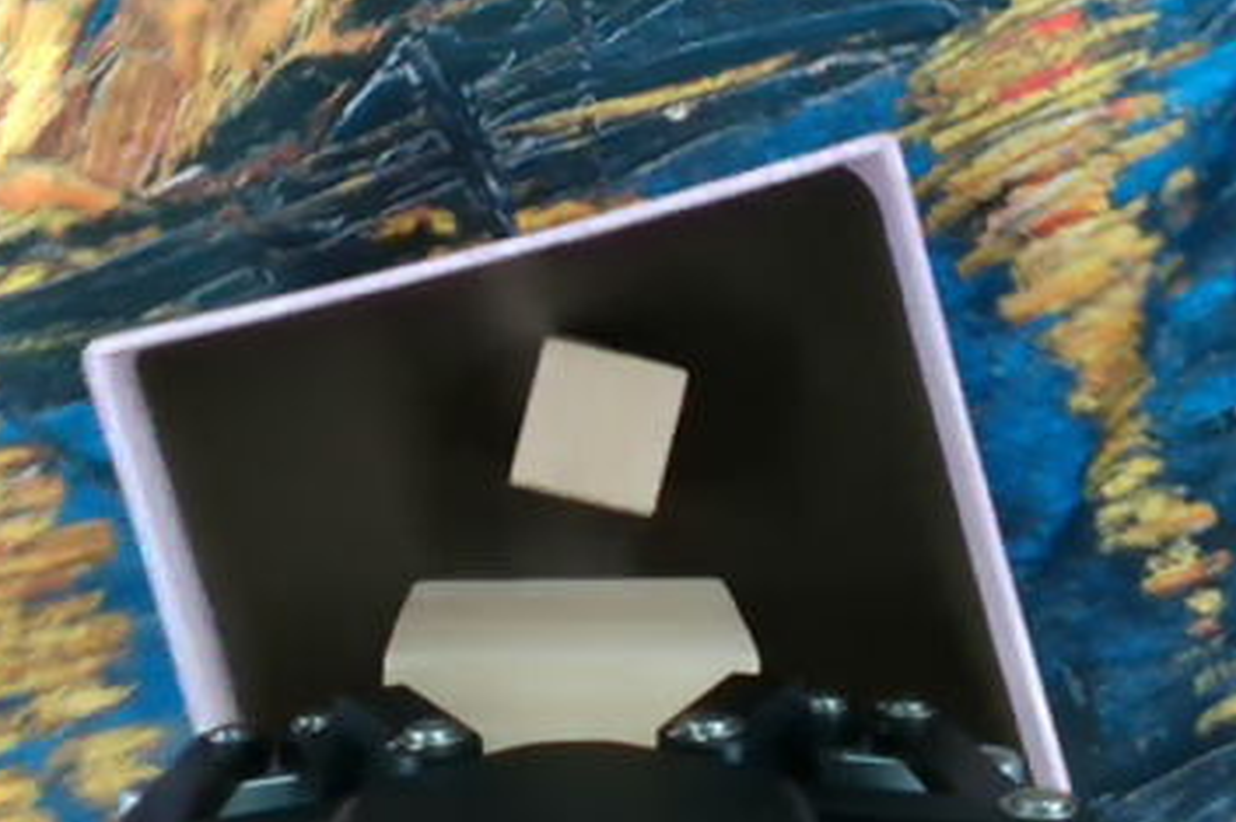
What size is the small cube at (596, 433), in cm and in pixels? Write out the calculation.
Physical size ≈ 3.0 cm
Endpoints: (581, 498), (616, 356)
Size in pixels = √((616 − 581)² + (498 − 356)²) = 146 px
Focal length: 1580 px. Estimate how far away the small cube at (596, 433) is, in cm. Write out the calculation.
Distance = focal length × physical size ÷ size in pixels = 1580 × 3.0 ÷ 146 = 32.5 cm
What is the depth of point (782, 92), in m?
0.347
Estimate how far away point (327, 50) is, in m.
0.341
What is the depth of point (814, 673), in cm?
34.7
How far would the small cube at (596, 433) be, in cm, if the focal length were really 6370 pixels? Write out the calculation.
Distance = focal length × physical size ÷ size in pixels = 6370 × 3.0 ÷ 146 = 130.9 cm
